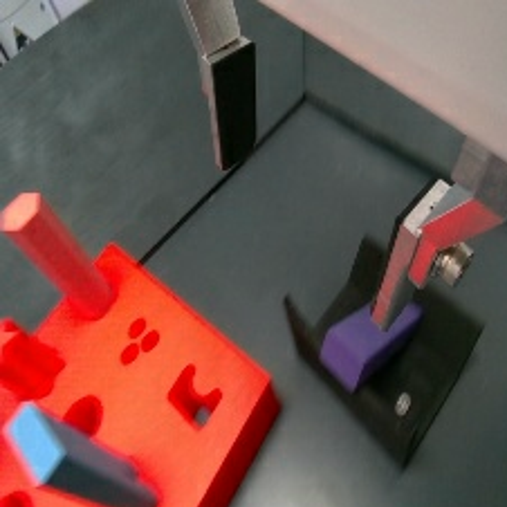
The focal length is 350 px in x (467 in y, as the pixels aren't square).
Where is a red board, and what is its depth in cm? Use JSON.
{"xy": [142, 380], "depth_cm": 30.4}
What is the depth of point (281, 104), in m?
0.49
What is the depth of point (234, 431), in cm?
26.8
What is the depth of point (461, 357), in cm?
29.2
